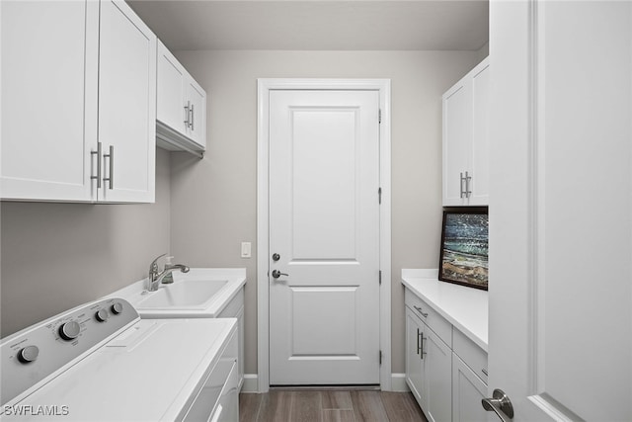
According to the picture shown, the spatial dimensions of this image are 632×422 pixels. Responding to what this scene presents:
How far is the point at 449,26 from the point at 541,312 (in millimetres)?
2136

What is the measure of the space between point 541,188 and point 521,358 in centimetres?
34

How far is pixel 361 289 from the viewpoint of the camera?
2480mm

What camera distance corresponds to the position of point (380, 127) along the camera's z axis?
247cm

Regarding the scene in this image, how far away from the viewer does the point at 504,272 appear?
28.5 inches

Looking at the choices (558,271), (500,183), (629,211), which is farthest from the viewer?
(500,183)

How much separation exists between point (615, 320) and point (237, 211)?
225 cm

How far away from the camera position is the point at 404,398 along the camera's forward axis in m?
2.33

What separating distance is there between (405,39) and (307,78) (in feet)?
2.42

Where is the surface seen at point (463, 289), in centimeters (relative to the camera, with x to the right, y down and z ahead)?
(97, 51, 216)

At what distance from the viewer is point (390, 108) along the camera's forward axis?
8.07ft

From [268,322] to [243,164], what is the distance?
1195 millimetres

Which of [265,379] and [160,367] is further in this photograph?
[265,379]

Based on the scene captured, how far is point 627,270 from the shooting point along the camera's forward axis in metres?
0.46

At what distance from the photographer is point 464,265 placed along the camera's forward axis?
88.9 inches

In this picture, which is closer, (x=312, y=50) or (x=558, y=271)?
(x=558, y=271)

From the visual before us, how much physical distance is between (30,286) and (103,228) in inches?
19.1

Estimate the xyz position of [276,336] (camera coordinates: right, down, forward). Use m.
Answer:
(-0.30, 0.94, 2.46)

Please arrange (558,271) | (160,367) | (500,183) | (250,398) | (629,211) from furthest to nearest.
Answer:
1. (250,398)
2. (160,367)
3. (500,183)
4. (558,271)
5. (629,211)

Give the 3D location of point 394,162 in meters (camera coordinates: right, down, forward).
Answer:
(0.59, -0.36, 2.48)

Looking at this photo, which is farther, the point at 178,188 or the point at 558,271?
the point at 178,188

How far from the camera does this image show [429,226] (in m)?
2.50

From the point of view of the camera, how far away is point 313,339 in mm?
2465
